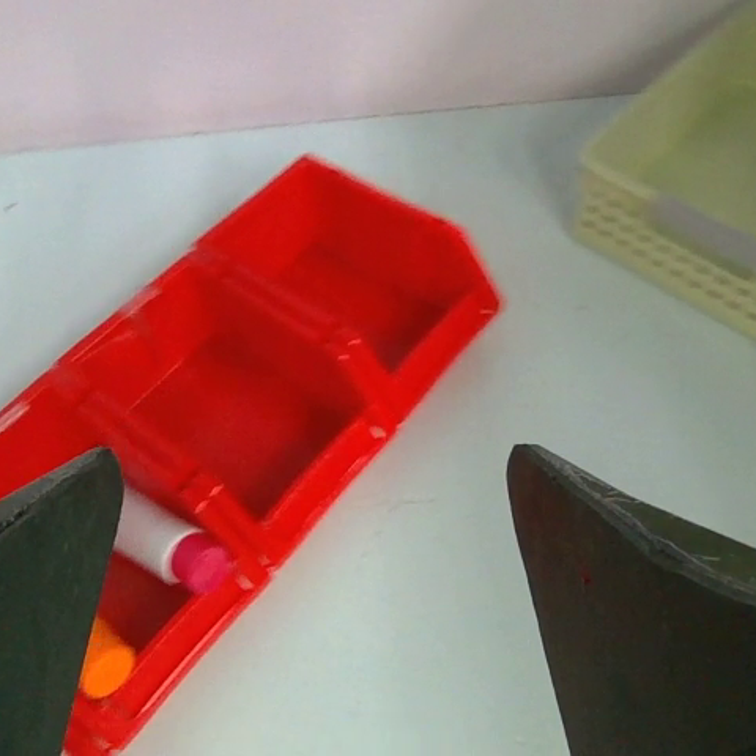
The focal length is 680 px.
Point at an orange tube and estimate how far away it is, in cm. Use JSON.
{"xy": [106, 662], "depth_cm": 32.4}
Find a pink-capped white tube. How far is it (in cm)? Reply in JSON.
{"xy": [174, 548], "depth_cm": 35.8}
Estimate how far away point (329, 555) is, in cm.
41.7
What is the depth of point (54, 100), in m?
0.635
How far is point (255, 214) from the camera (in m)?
0.482
